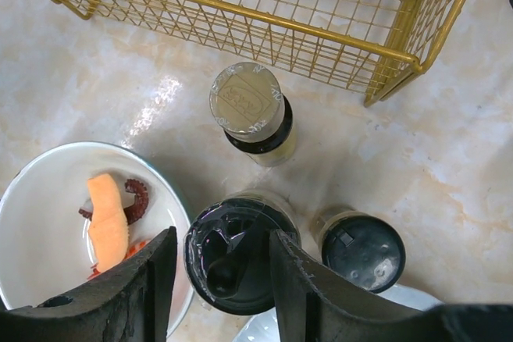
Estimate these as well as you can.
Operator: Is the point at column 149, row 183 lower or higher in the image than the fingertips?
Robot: higher
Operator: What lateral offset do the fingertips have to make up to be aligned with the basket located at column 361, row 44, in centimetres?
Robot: 6.4cm right
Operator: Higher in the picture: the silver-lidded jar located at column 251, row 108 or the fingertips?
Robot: the silver-lidded jar located at column 251, row 108
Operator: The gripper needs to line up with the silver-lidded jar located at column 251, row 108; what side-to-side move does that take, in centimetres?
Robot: 1.1cm right
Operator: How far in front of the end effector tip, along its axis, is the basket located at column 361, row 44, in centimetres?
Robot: 6.9cm
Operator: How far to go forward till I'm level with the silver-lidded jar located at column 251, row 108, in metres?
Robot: 0.025m
